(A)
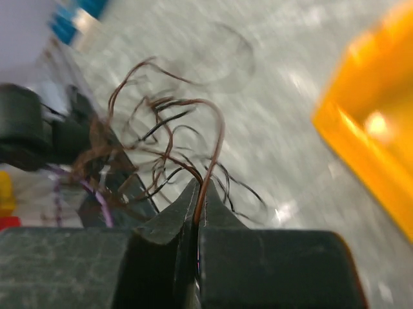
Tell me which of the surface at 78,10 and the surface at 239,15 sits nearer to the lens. the surface at 239,15
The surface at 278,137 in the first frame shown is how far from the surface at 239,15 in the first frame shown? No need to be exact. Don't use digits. one hundred fifty millimetres
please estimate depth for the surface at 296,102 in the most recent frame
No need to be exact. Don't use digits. two hundred thirty-two millimetres
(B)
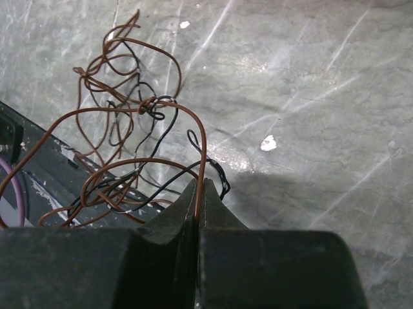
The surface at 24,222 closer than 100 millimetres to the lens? no
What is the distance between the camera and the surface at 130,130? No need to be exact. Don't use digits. two hundred fourteen millimetres
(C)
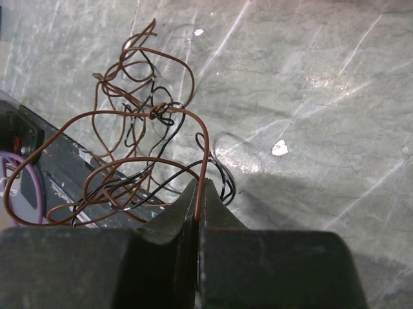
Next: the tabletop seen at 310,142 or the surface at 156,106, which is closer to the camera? the tabletop seen at 310,142
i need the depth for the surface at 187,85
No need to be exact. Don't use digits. one hundred ninety-three millimetres
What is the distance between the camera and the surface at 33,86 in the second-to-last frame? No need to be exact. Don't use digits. three hundred twenty millimetres
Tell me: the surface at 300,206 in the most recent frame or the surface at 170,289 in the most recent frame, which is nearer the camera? the surface at 170,289 in the most recent frame
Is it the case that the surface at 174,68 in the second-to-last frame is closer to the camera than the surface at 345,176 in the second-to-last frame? no
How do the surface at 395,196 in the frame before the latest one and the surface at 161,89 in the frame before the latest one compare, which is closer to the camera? the surface at 395,196 in the frame before the latest one
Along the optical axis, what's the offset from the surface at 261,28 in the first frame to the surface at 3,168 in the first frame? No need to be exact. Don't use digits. two hundred ninety millimetres
